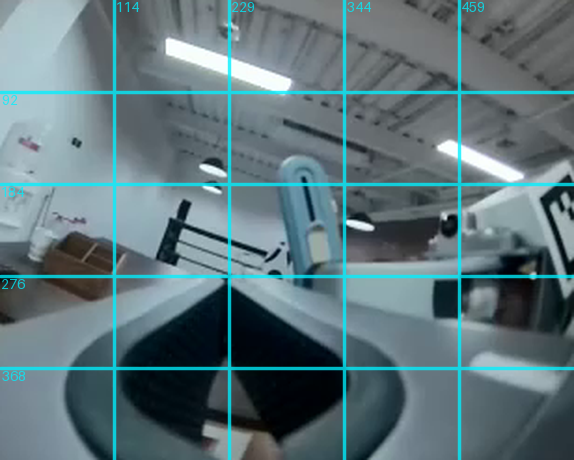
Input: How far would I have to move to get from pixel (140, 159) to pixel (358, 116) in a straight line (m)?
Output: 3.4 m
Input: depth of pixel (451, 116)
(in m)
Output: 2.8 m
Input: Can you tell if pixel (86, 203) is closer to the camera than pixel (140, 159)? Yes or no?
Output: yes
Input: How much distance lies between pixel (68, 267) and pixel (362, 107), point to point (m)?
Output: 3.2 m
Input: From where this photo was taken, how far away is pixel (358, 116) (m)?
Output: 3.3 m
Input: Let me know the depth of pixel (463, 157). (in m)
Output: 2.5 m
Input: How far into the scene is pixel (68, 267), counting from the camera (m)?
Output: 0.6 m
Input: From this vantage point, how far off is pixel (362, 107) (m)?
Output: 3.0 m
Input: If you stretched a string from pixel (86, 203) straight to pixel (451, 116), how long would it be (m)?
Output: 4.5 m
